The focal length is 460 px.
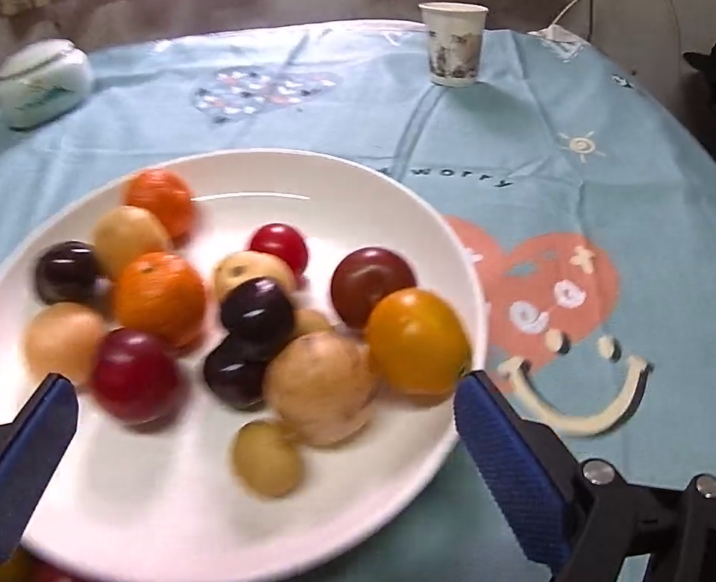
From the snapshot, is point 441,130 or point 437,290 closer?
point 437,290

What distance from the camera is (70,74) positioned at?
0.43m

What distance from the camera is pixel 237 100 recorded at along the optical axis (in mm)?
434

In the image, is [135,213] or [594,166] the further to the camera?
[594,166]

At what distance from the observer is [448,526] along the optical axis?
15.7cm

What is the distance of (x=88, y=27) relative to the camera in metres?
0.98

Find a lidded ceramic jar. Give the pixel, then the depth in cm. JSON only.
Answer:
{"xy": [42, 82], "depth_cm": 40.0}

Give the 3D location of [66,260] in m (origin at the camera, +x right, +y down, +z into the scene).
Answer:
(-0.138, -0.012, 0.186)

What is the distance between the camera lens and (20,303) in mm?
208

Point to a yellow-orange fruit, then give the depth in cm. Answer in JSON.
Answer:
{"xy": [415, 340], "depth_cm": 16.2}

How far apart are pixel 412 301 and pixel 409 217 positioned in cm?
8.5

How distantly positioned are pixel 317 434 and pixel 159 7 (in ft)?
4.04

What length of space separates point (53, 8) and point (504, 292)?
56.29 inches

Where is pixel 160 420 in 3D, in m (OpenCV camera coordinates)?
(-0.084, 0.059, 0.182)

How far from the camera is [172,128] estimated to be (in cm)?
39.6

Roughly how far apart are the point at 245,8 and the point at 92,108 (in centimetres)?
72.3

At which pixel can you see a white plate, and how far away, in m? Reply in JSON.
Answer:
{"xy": [199, 536], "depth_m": 0.145}

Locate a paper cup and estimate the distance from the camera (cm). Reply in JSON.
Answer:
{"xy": [454, 42], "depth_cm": 40.4}

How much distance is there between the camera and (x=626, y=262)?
24.5 cm

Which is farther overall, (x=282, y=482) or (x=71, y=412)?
(x=282, y=482)

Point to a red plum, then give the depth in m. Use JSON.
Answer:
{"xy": [133, 376], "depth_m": 0.159}

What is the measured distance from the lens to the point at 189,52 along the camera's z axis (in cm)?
55.5
